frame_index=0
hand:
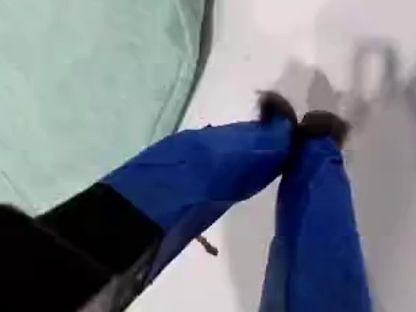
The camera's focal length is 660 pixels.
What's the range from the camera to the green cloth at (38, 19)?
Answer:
23.8 centimeters
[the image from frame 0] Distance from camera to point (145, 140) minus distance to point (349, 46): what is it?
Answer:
4.6 centimeters
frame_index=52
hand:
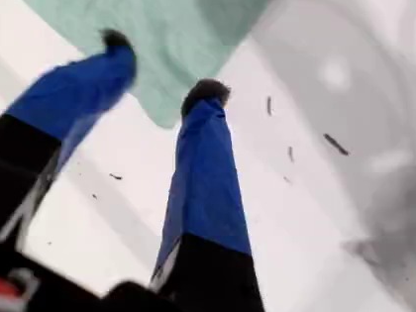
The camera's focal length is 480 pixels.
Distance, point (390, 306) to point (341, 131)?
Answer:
9.9 centimeters
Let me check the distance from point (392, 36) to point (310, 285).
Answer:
14.7 centimeters
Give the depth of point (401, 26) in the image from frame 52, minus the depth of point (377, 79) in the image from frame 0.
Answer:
5.3 centimeters
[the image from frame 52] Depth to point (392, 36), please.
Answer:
21.8 centimeters
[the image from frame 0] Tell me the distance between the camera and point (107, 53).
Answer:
21.9 centimeters
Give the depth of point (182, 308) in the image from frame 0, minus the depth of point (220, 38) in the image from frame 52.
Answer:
-5.1 centimeters
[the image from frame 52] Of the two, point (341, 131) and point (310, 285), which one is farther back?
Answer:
Point (310, 285)
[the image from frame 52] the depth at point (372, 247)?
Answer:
26.0 centimeters
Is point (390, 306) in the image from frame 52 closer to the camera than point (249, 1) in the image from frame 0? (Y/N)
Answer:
N
